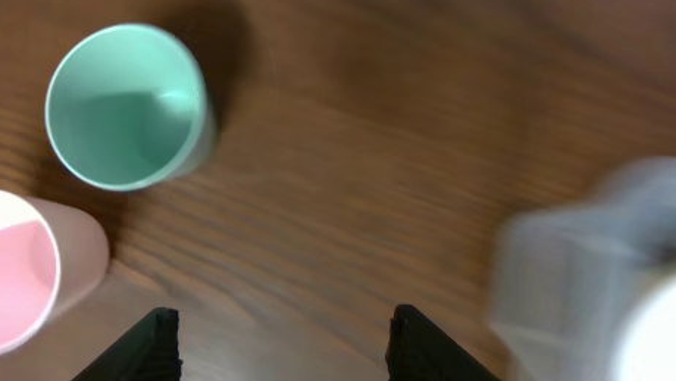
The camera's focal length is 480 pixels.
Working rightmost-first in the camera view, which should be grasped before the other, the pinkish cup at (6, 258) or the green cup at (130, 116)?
The green cup

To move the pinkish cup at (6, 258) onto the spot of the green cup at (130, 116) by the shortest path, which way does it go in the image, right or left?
Right

